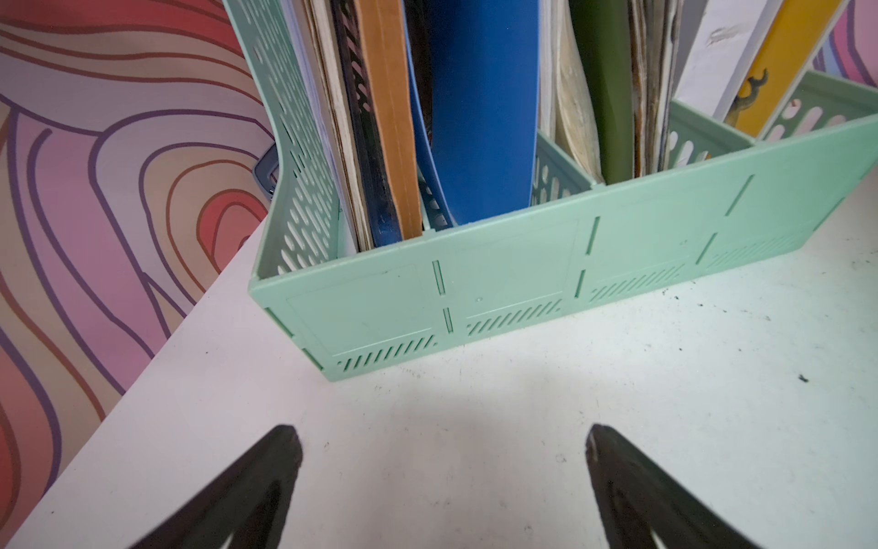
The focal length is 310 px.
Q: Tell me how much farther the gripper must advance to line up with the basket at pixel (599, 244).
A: 0.087 m
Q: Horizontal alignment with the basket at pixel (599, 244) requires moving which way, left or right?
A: Right
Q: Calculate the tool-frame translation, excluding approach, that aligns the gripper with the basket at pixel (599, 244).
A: Right by 0.084 m, up by 0.026 m
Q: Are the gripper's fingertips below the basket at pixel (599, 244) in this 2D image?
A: Yes
